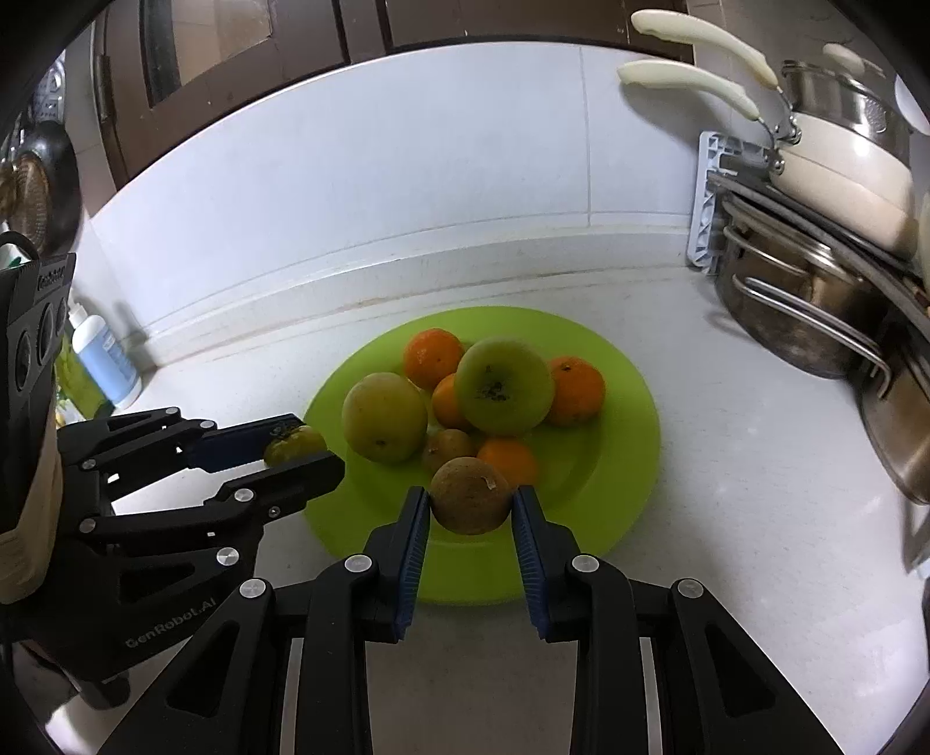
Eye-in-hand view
> Which one is physically more compact, the round brown fruit at <469, 493> or the green apple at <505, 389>?
The round brown fruit
> Could you work out how the green apple at <505, 389> must move to reach the round brown fruit at <469, 493>, in terms of the camera's left/right, up/down and forward/back? In inches, please. Roughly is fine.
Left by 1 inch, down by 1 inch and back by 2 inches
> which direction in depth does the round brown fruit at <469, 493> travel to get to the lime green plate at <598, 470>: farther from the camera or closer to it?
Farther
